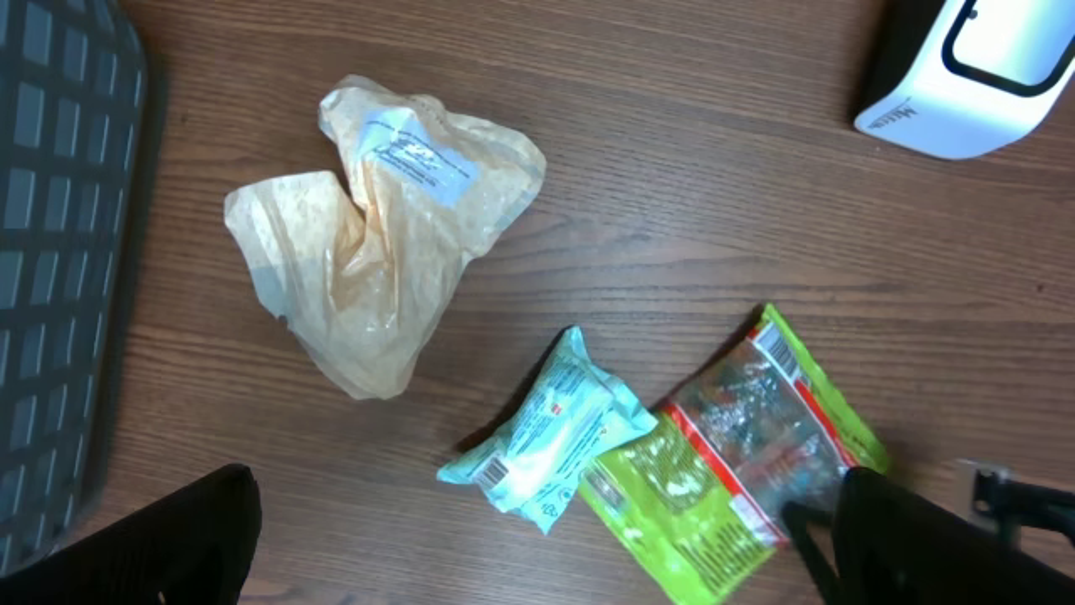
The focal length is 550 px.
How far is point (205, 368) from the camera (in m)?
0.363
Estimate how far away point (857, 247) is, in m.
0.385
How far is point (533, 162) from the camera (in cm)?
34.3
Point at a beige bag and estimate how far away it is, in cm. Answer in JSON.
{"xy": [356, 263], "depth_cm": 30.5}
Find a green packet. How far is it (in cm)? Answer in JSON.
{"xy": [760, 437], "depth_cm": 37.4}
